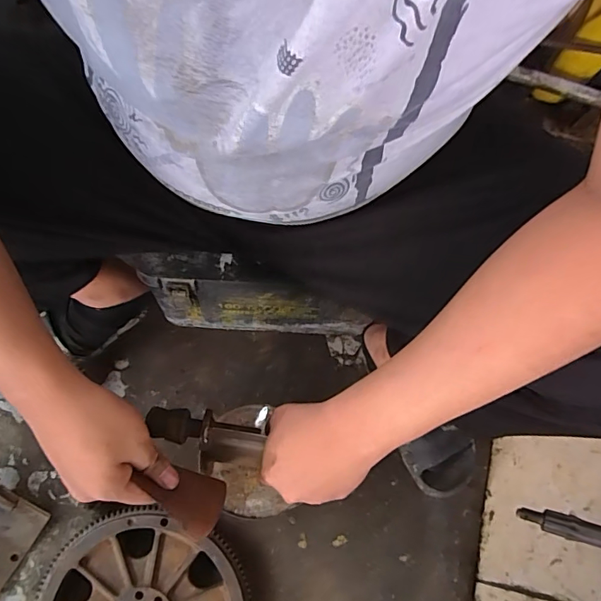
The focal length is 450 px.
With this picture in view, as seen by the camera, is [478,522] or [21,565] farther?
[478,522]

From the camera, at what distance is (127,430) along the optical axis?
1.073 ft

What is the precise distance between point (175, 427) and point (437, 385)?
247 millimetres

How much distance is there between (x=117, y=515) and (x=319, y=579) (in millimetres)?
327

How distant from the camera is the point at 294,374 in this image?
2.539 feet

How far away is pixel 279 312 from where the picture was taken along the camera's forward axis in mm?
720

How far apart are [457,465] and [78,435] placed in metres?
0.595

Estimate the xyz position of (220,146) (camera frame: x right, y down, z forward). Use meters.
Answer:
(-0.056, -0.102, 0.325)

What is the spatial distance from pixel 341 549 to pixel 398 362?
0.482 meters

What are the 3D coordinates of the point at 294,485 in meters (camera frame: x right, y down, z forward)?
(-0.006, 0.168, 0.391)

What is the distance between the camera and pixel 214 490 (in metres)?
0.399

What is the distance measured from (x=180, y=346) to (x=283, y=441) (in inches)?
17.23

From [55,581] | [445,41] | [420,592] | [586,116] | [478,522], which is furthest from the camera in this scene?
[586,116]

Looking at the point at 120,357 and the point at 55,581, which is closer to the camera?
the point at 55,581

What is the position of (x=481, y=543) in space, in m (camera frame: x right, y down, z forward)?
(0.295, 0.401, 0.718)

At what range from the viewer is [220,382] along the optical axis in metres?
0.773

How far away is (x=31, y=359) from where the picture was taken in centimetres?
30.9

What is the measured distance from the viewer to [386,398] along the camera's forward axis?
350 millimetres

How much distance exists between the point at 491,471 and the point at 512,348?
1.851ft

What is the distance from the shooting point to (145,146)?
1.295 feet

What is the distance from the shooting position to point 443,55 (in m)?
0.245

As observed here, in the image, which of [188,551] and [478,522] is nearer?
[188,551]

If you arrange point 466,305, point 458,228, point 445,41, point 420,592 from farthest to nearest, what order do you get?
point 420,592, point 458,228, point 466,305, point 445,41
